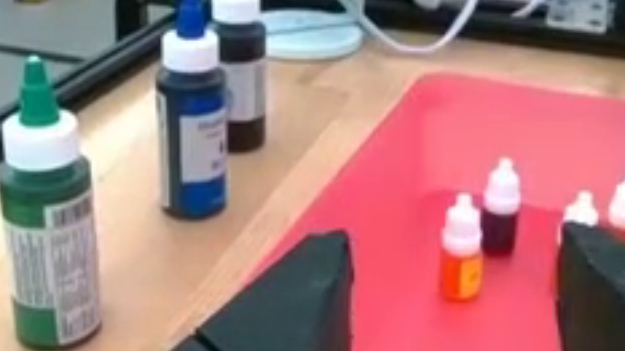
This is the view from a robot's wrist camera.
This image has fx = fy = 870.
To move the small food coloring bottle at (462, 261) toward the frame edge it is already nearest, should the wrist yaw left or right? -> left
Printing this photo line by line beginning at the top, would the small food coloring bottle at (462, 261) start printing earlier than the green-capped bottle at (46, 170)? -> no
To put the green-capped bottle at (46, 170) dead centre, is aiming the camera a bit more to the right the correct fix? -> no
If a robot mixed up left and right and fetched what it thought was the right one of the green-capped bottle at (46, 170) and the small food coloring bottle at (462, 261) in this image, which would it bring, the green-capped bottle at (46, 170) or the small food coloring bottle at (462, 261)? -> the green-capped bottle
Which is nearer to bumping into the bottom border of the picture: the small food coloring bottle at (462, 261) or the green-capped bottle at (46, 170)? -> the small food coloring bottle
